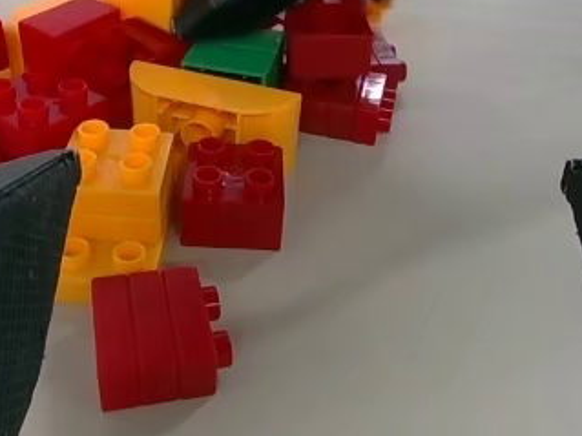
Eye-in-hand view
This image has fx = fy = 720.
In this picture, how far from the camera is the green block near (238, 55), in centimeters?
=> 23.1 cm
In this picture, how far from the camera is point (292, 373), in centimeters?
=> 17.1 cm
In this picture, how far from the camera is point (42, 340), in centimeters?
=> 9.1 cm
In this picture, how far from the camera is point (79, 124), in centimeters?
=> 18.9 cm
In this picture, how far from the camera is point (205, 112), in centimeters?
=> 21.3 cm
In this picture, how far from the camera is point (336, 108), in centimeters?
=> 23.8 cm
